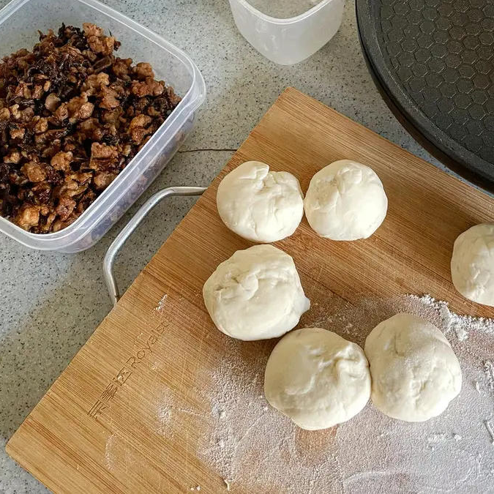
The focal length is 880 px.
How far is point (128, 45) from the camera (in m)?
0.642
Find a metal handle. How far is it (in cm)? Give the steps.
Position in the image: (135, 225)
Opposite edges: (102, 275), (176, 187)
Apparent size = √((176 − 102)² + (275 − 187)²) = 115 px
Physical size ≈ 7.6 cm
Distance = focal length × physical size ÷ apparent size = 880 × 7.6 ÷ 115 = 58.2 cm
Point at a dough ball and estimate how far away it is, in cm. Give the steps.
Position in the image: (411, 368)
Opposite edges: (392, 317), (430, 418)
Apparent size = √((430 − 392)² + (418 − 317)²) = 108 px
Physical size ≈ 6.4 cm
Distance = focal length × physical size ÷ apparent size = 880 × 6.4 ÷ 108 = 52.1 cm
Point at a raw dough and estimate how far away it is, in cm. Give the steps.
Position in the image: (255, 294)
Opposite edges: (206, 307), (301, 283)
Apparent size = √((301 − 206)² + (307 − 283)²) = 98 px
Physical size ≈ 5.9 cm
Distance = focal length × physical size ÷ apparent size = 880 × 5.9 ÷ 98 = 53.0 cm
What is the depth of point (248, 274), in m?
0.537
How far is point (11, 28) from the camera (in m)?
0.648
